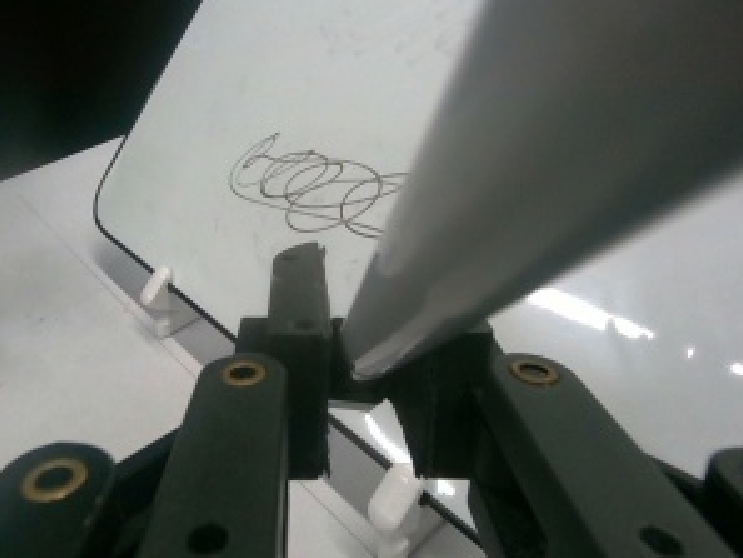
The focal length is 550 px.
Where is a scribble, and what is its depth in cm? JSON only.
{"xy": [321, 188], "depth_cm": 24.4}
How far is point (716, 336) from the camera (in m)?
0.141
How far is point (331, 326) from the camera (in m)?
0.081
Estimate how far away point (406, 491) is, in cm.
17.0
